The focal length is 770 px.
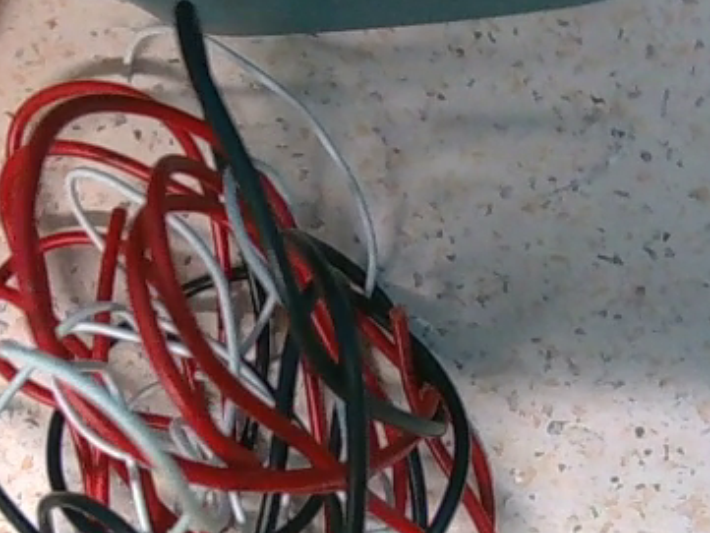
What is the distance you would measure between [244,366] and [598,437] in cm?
7.9

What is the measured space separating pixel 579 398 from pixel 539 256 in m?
0.032

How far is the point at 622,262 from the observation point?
0.535 feet

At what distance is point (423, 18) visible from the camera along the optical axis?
157mm

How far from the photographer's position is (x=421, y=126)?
17.3cm

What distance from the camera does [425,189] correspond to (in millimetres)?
172

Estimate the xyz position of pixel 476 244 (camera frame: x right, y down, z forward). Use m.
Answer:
(0.027, -0.005, 0.170)

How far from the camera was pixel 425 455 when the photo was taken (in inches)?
6.61

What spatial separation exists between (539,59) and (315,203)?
0.058 meters

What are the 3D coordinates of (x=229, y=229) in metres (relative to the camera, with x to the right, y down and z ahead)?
(-0.027, -0.008, 0.170)

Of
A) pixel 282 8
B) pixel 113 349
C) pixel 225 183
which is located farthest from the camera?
pixel 113 349

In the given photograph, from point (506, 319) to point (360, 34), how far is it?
2.78 inches

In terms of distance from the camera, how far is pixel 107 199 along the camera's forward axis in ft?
0.614

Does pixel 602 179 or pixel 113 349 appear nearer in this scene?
pixel 602 179

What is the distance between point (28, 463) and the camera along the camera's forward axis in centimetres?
18.9

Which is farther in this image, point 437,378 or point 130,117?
point 130,117

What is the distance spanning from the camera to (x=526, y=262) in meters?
0.167
